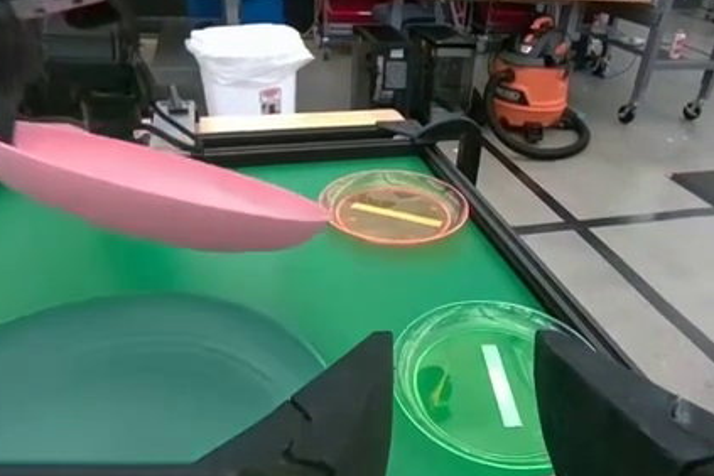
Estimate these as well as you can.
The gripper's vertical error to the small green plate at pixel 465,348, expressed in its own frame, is 15.4 cm down.
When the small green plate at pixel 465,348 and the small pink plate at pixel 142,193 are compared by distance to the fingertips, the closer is the small pink plate.
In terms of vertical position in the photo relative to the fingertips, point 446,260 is further up.
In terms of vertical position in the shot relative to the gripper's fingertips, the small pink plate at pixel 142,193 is further up.
